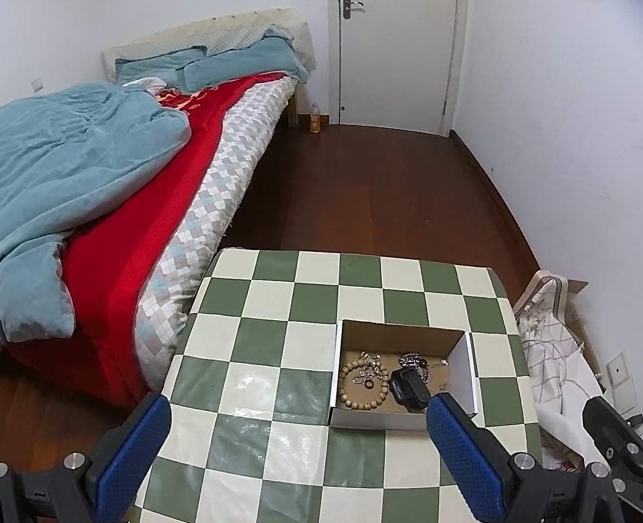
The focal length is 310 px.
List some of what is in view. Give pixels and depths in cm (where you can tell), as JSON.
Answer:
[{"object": "shallow white cardboard box", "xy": [348, 419], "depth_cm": 33.2}, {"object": "white door", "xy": [397, 39]}, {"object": "green-and-cream checkered table", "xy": [274, 518], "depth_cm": 26.9}, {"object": "black watch-like band", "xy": [409, 388]}, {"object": "wooden bead bracelet", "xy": [358, 396]}, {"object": "bed", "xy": [101, 202], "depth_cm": 56.2}]

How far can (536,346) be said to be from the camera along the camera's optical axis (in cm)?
70.2

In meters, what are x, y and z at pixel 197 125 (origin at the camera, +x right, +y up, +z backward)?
(-0.423, 0.496, -0.967)

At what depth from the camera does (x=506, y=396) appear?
1.259 ft

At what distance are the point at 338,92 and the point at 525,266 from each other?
5.555 feet

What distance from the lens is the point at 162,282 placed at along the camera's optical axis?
50.1cm

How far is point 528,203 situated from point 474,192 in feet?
1.489

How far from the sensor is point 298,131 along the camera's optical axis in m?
2.143

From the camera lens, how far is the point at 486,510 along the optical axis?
5.6 cm

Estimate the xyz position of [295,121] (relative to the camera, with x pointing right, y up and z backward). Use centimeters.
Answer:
(-17.6, 106.3, -219.6)

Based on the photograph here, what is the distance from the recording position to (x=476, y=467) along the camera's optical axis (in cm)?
6.8

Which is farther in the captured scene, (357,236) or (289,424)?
(357,236)

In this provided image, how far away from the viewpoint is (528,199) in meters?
1.226

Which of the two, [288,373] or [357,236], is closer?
[288,373]

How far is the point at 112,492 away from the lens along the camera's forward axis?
2.02 inches

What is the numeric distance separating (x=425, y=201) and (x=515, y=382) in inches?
49.63

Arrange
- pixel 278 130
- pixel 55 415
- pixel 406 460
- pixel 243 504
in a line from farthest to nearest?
pixel 278 130, pixel 55 415, pixel 406 460, pixel 243 504

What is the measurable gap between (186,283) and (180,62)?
1957 mm
